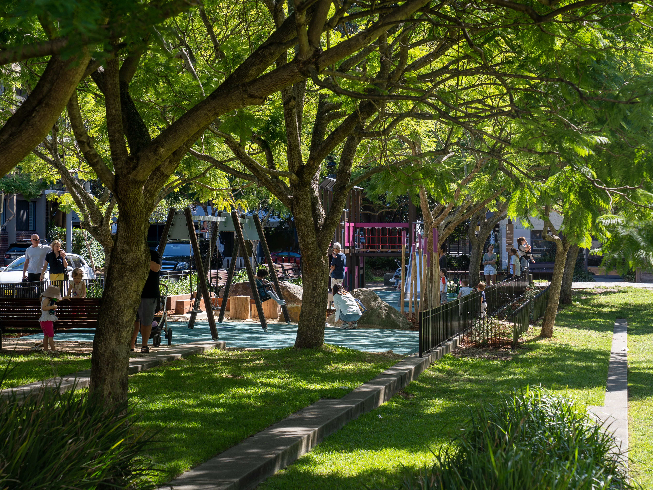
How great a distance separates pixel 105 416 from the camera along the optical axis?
4241mm

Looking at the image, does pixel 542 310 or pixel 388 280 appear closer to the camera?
pixel 542 310

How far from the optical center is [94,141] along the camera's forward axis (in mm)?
11509

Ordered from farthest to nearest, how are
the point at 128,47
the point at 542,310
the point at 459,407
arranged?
1. the point at 542,310
2. the point at 459,407
3. the point at 128,47

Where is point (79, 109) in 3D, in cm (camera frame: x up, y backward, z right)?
(200, -939, -363)

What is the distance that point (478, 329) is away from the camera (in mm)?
13976

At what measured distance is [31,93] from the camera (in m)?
4.52

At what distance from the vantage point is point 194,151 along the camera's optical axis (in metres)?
9.74

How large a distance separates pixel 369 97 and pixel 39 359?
6.63 m

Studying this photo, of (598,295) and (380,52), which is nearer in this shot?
(380,52)

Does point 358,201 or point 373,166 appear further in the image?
point 358,201

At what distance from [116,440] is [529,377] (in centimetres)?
771

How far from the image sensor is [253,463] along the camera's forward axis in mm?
5100

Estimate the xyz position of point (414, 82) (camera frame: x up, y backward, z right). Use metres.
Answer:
(2.45, -9.65, 1.33)

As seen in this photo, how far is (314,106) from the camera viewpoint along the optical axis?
14.8m

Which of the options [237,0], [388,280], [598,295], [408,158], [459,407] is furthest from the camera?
[388,280]

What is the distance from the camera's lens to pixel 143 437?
5.68 metres

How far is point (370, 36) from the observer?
19.7 ft

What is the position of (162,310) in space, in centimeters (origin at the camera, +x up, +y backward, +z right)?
(-145, -1416, -365)

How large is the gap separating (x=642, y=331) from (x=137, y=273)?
598 inches

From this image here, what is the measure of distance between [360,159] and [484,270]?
26.4 feet

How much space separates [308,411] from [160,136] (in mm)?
3386

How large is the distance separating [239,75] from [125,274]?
2.08 metres
